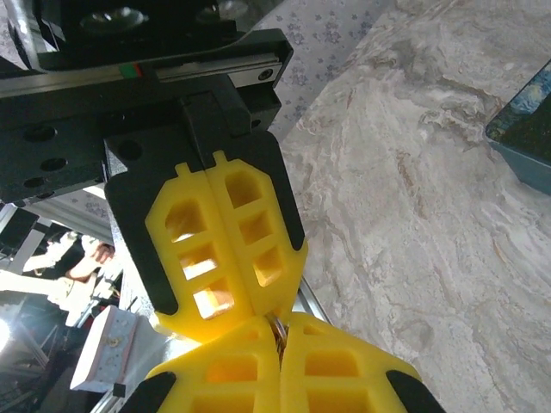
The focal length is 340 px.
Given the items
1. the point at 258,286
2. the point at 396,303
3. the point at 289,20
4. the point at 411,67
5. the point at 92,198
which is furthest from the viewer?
the point at 92,198

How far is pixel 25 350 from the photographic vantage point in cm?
296.2

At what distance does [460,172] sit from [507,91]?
0.108 meters

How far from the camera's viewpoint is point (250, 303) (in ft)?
0.320

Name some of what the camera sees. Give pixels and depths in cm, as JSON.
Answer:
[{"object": "dark blue painted tin", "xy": [527, 120], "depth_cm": 26.2}]

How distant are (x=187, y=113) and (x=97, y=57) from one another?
0.029 metres

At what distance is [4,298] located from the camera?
275.2 cm

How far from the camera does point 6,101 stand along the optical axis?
0.076m

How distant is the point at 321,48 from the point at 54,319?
3.739m

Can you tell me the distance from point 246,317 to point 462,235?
1.017 ft

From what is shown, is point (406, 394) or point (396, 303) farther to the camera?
point (396, 303)

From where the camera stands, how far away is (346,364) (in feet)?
0.233

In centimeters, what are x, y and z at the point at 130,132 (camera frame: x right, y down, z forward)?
(-3.9, -2.0, 9.0)

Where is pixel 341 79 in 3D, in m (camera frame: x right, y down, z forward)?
(0.129, -0.255, 0.669)

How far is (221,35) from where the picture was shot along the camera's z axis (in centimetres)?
7.2

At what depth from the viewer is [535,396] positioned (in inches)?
9.49

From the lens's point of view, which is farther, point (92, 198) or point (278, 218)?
point (92, 198)

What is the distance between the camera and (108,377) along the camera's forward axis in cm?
74.3
